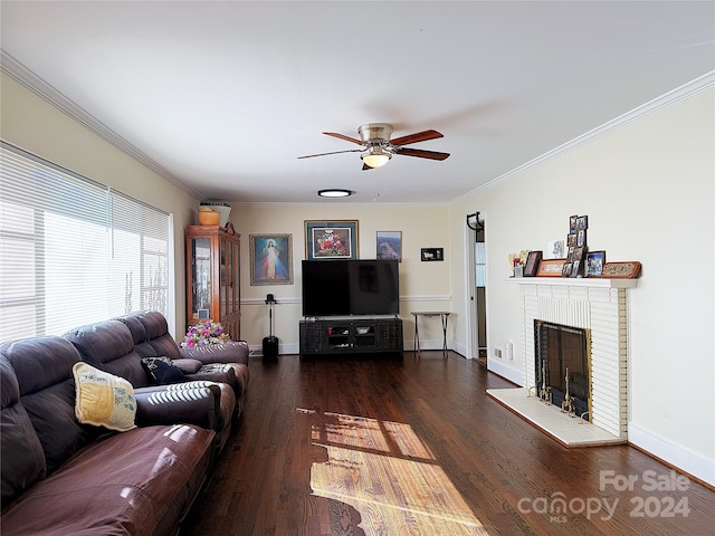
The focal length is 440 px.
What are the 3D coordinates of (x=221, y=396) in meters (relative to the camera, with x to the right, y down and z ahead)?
(-0.95, 0.91, 3.10)

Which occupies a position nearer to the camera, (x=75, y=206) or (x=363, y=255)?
(x=75, y=206)

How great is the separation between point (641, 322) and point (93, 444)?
3.54 m

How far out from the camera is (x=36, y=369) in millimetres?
2119

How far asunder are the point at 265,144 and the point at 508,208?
2.97 meters

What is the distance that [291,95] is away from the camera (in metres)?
2.77

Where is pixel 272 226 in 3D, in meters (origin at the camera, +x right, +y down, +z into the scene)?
(-1.37, -0.67, 7.10)

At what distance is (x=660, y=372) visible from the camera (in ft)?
9.87

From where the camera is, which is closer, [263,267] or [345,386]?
[345,386]

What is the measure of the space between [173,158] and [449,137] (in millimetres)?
2573

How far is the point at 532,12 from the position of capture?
6.23 ft

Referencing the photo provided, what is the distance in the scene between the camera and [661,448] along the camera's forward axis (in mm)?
2992

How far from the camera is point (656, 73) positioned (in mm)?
2520

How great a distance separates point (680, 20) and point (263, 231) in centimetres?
592

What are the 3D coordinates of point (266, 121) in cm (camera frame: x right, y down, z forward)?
(-67, -107, 323)

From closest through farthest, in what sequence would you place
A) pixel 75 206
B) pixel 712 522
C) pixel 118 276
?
pixel 712 522 < pixel 75 206 < pixel 118 276

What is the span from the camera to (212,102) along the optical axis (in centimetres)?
286

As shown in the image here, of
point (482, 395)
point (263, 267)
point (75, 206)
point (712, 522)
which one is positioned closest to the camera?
point (712, 522)

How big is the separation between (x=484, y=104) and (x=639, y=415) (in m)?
2.50

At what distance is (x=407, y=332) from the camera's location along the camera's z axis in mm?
7336

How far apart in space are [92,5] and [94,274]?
2146 mm

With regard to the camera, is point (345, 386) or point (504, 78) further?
point (345, 386)

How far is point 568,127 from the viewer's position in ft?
11.4
